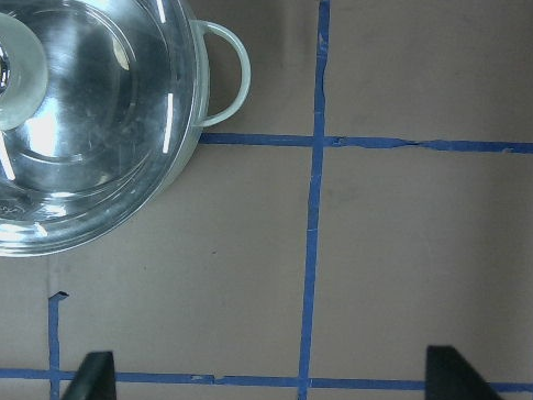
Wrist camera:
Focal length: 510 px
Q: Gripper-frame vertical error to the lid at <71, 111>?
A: Up by 8.6 cm
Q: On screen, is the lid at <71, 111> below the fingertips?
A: No
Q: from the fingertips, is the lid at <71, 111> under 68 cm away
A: Yes
